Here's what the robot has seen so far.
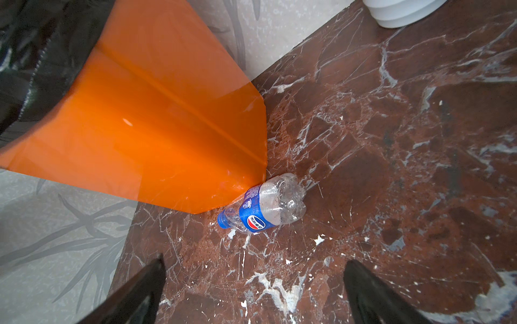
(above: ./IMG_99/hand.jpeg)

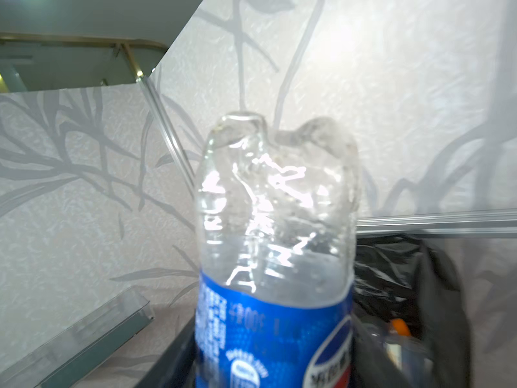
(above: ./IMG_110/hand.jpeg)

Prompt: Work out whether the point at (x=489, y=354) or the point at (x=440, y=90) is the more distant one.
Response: point at (x=489, y=354)

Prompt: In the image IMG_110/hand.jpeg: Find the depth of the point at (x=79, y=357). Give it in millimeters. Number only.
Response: 531

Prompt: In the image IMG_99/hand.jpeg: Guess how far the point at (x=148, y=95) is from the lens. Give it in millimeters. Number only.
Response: 179

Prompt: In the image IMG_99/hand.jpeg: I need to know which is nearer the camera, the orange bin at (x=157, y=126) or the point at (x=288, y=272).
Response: orange bin at (x=157, y=126)

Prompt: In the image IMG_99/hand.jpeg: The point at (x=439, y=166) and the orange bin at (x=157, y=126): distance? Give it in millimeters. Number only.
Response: 286

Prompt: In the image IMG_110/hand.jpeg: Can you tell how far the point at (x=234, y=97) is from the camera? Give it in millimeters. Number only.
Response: 558

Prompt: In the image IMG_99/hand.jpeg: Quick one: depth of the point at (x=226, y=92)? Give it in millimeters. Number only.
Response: 291

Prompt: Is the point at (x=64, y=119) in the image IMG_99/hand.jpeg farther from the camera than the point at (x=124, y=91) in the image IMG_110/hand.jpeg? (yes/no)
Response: no

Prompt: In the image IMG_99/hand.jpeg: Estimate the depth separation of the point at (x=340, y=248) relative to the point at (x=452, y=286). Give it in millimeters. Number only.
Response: 60

